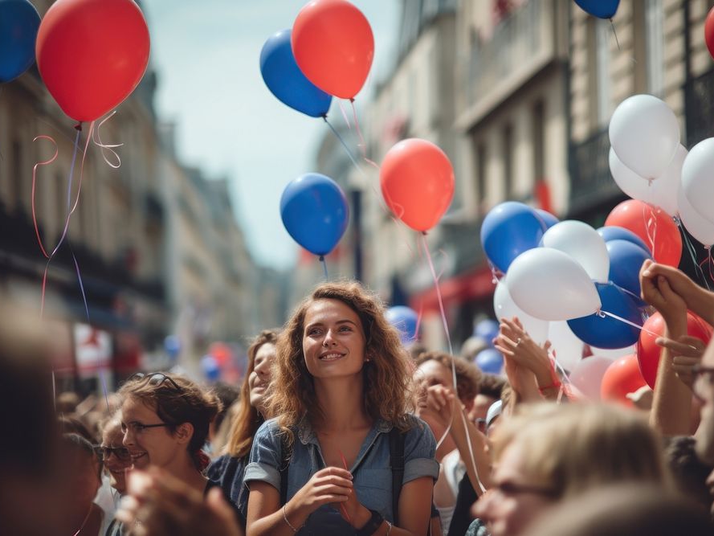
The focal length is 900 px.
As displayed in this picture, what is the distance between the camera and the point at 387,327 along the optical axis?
11.1 ft

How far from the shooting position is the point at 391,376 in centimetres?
326

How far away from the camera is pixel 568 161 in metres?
14.3

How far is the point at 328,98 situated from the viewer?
17.1ft

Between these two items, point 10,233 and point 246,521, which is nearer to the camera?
point 246,521

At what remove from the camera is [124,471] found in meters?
3.52

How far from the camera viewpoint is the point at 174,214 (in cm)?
4413

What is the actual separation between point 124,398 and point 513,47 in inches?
606

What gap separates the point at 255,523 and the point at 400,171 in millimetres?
2451

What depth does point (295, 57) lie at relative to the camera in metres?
4.74

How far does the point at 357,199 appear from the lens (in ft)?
37.8

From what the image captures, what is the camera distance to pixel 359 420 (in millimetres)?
3178

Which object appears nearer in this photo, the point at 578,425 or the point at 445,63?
the point at 578,425

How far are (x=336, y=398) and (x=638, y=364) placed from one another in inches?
55.3

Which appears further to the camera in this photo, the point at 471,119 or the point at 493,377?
the point at 471,119

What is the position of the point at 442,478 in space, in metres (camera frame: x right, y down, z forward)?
(0.40, 0.98, 4.17)

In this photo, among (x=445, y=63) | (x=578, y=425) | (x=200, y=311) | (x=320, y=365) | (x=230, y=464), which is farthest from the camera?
(x=200, y=311)

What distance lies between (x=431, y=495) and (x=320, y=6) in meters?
2.71

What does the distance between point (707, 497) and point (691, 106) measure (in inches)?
323

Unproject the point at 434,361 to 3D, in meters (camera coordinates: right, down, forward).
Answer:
(0.38, 0.46, 4.44)

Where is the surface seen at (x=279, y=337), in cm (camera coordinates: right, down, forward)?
(-29, 27, 341)

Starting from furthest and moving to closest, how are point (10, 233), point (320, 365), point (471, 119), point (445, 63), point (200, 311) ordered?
point (200, 311)
point (445, 63)
point (471, 119)
point (10, 233)
point (320, 365)

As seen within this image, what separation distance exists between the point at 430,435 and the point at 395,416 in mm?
138
